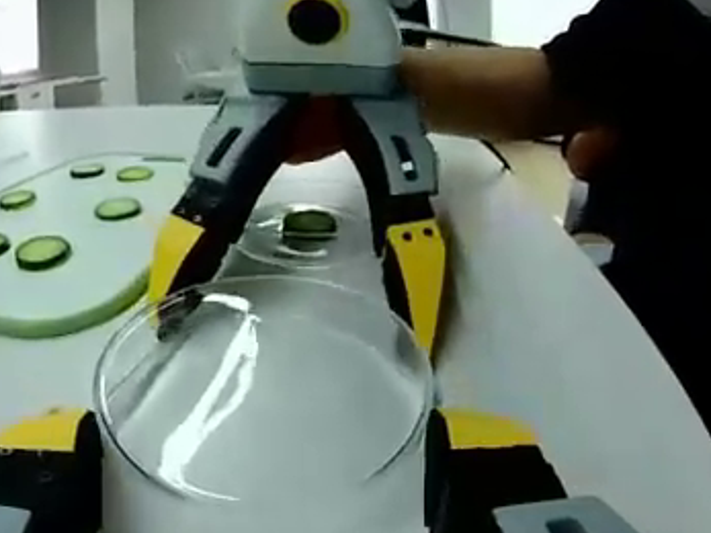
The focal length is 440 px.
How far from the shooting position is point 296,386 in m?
0.15

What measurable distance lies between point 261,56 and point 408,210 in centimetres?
9.6

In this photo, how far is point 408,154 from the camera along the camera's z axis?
18.9 cm

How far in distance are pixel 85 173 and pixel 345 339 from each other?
30.0cm

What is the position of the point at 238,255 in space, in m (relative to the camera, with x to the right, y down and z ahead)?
(-0.063, -0.006, 0.230)

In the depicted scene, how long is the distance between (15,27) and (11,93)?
2.87 m

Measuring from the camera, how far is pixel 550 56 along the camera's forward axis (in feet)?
1.11

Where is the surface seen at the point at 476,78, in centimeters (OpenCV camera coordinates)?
(10.3, -14.4, 31.6)

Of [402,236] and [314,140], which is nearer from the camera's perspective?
[402,236]

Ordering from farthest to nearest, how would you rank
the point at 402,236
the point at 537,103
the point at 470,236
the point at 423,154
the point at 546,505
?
the point at 537,103 → the point at 470,236 → the point at 423,154 → the point at 402,236 → the point at 546,505

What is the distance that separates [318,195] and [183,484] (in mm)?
257

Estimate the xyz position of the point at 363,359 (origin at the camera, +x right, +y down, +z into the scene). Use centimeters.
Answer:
(0.4, 3.4, 15.7)

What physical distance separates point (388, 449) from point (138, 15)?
5584 mm

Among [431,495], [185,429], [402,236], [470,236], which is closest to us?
[431,495]

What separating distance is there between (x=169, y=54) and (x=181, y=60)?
0.800 ft

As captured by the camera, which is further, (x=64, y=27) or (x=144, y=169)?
(x=64, y=27)

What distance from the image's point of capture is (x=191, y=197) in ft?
0.59

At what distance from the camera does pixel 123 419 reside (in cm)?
11.9

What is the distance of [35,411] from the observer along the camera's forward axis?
0.364 ft

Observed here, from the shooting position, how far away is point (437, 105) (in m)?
0.31

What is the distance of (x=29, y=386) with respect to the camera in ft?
0.39

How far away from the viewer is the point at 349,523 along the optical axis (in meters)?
0.10

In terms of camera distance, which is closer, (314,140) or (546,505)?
(546,505)
